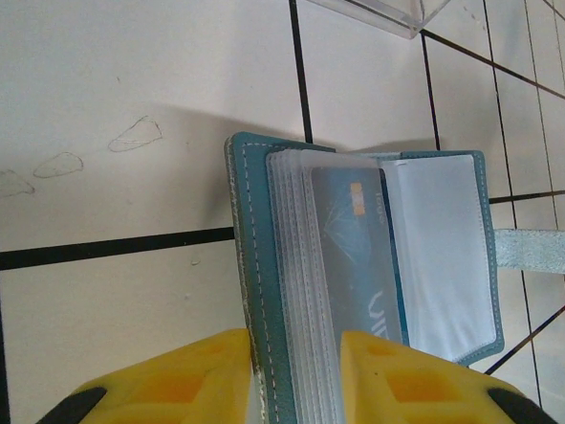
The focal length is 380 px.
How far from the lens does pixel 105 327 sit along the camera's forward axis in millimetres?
93

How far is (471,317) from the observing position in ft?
0.579

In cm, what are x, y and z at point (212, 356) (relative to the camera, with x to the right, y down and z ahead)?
(-1.4, 2.9, 7.7)

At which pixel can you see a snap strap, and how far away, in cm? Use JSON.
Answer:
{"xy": [544, 252], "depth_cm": 18.3}

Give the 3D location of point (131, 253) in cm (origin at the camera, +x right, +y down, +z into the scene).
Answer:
(-3.9, 1.1, 9.9)

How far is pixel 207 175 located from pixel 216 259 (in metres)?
0.026

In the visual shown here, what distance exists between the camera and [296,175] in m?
0.103

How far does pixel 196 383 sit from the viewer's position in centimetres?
7.1

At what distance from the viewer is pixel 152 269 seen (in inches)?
4.01

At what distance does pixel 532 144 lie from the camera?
311mm

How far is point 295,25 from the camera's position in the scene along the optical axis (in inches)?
5.74

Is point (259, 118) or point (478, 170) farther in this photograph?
point (478, 170)

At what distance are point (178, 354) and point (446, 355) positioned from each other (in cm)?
13.2

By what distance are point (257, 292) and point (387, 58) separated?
0.469 ft

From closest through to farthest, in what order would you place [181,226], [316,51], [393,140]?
[181,226] → [316,51] → [393,140]

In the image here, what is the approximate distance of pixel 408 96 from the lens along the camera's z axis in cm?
19.3

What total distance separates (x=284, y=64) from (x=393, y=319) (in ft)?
0.333

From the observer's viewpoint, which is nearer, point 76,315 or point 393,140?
point 76,315
